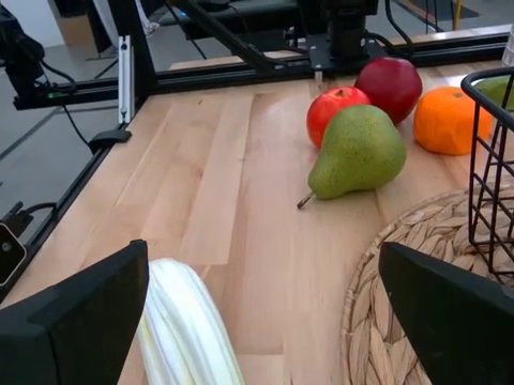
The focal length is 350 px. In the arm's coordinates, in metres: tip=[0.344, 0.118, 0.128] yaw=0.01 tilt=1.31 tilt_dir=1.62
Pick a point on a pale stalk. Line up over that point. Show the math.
Pale stalk: at (182, 320)
Spot straight below the gripper: below the picture
Offset right in the picture ≈ -0.058 m
Offset up in the picture ≈ 0.047 m
Picture right, in the arm's axes = (cos(yaw), sin(yaw)) = (cos(0.01), sin(0.01)) = (1.000, 0.010)
Picture up, in the arm's axes = (-sin(yaw), cos(yaw)) = (-0.010, 1.000)
Move = offset right * picture right + offset up * picture up = -0.058 * (1.000, 0.010) + 0.047 * (-0.010, 1.000) = (-0.058, 0.046) m
Target = tip + move = (0.344, 0.118) + (-0.058, 0.046) = (0.286, 0.164) m
Distance to move = sqrt((-0.058)^2 + 0.046^2) = 0.074 m
Lined up before the move (within 0.02 m)? 0.074 >= 0.02, so no
